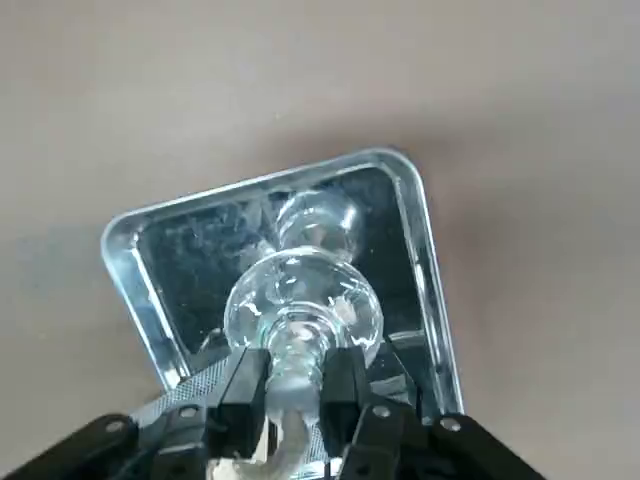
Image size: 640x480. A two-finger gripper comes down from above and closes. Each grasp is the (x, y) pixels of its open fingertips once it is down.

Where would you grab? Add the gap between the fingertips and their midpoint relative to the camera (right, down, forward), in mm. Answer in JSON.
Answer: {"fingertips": [[281, 146], [284, 199]], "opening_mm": 33, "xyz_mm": [-25, -44, 240]}

